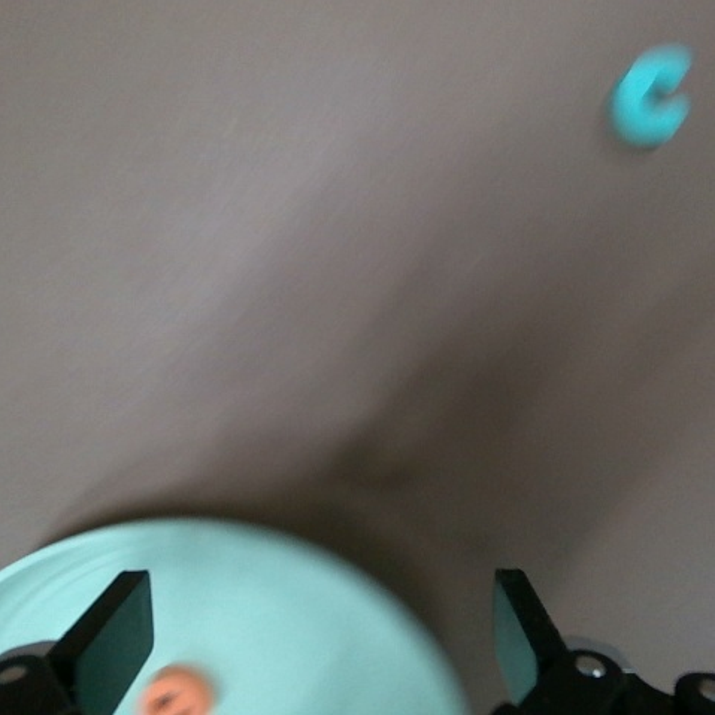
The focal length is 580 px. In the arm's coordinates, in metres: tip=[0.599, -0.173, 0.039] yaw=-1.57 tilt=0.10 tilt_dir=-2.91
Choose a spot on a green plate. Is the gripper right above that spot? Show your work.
Green plate: pixel (291, 632)
Going straight down, the gripper lands at: (329, 513)
Gap right in the picture ≈ -0.015 m
Gap up in the picture ≈ -0.041 m
Picture right, in the arm's axes = (cos(yaw), sin(yaw)) = (cos(-1.57), sin(-1.57)) = (0.001, -1.000)
Picture up, in the arm's axes = (-sin(yaw), cos(yaw)) = (1.000, 0.001)
Move = gap right × picture right + gap up × picture up = -0.015 × (0.001, -1.000) + (-0.041) × (1.000, 0.001) = (-0.041, 0.015) m
Goal = tip + move = (0.599, -0.173) + (-0.041, 0.015) = (0.558, -0.158) m
Distance to move = √((-0.041)² + 0.015²) = 0.044 m
Lined up (within 0.02 m)? 0.044 ≥ 0.02, so no
